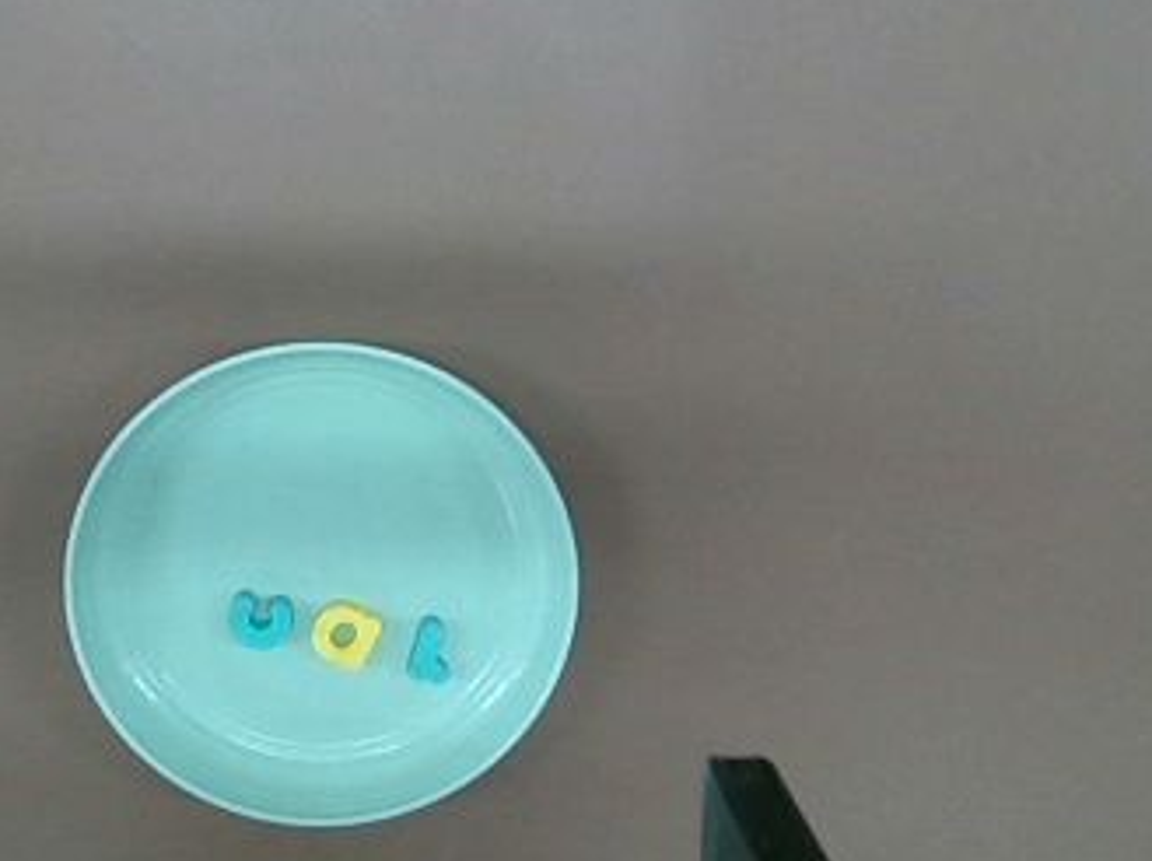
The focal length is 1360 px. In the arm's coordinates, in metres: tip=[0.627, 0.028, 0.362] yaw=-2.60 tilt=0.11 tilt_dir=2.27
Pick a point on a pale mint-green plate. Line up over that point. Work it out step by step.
Pale mint-green plate: at (316, 470)
Going straight down, the gripper lands at: (348, 252)
Gap right in the image: about -0.016 m
Gap up in the image: about -0.086 m
Image right, in the arm's axes = (cos(yaw), sin(yaw)) = (cos(-2.60), sin(-2.60)) = (-0.857, -0.516)
Image up, in the arm's axes = (-sin(yaw), cos(yaw)) = (0.516, -0.857)
Move = gap right * image right + gap up * image up = -0.016 * (-0.857, -0.516) + (-0.086) * (0.516, -0.857) = (-0.031, 0.082) m
Target = tip + move = (0.627, 0.028) + (-0.031, 0.082) = (0.596, 0.110) m
Length of the move = sqrt((-0.031)^2 + 0.082^2) = 0.088 m
Already lined up (within 0.02 m)? 0.088 >= 0.02, so no
